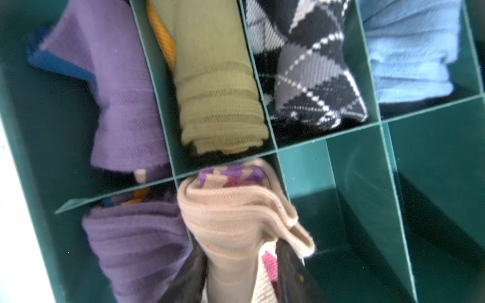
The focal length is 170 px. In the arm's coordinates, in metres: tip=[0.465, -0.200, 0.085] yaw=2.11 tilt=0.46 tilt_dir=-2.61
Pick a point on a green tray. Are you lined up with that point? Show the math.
Green tray: at (384, 183)
Where the gripper would land: (240, 247)
Offset right in the image: about 0.083 m
Offset up in the image: about 0.032 m
Image right, in the arm's axes = (cos(yaw), sin(yaw)) = (cos(2.11), sin(2.11)) = (-0.513, 0.858)
Image up, in the arm's axes = (-sin(yaw), cos(yaw)) = (-0.858, -0.513)
Move = offset right * image right + offset up * image up = 0.083 * (-0.513, 0.858) + 0.032 * (-0.858, -0.513) = (-0.070, 0.055) m
Target = tip + move = (0.465, -0.200) + (-0.070, 0.055) = (0.395, -0.145) m
Length of the move = sqrt((-0.070)^2 + 0.055^2) = 0.089 m
Lined up (within 0.02 m)? 0.089 >= 0.02, so no
